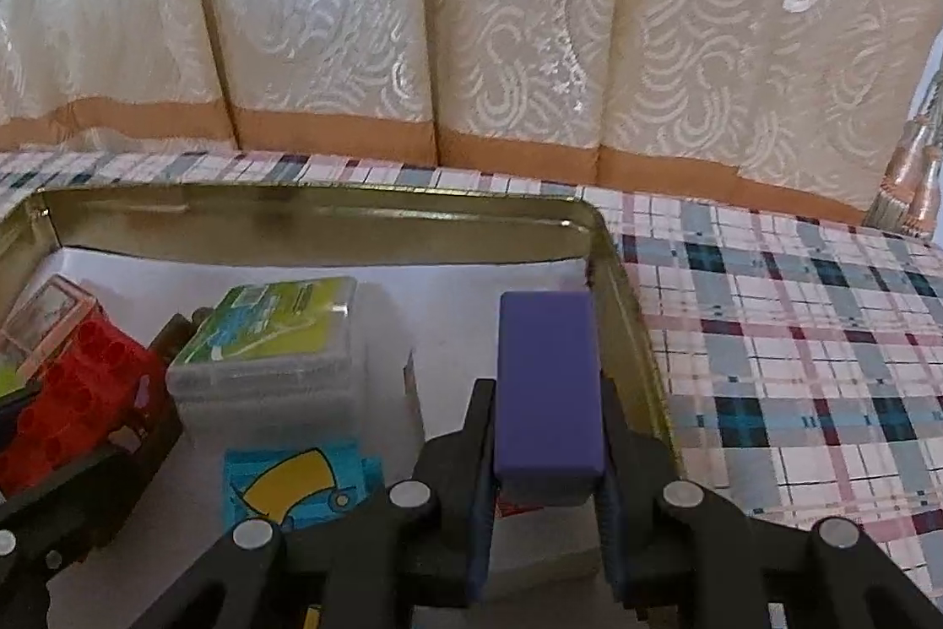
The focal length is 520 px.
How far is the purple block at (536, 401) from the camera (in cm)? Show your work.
Physical size ~ 2.0 cm
Opposite edges: (494, 403), (602, 399)
Apparent size = sqrt((602 - 494)**2 + (403 - 399)**2) = 108 px
Distance = focal length * physical size / apparent size = 520 * 2.0 / 108 = 9.6 cm
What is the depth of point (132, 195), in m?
0.184
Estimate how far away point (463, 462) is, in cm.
8.7
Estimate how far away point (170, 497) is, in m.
0.124
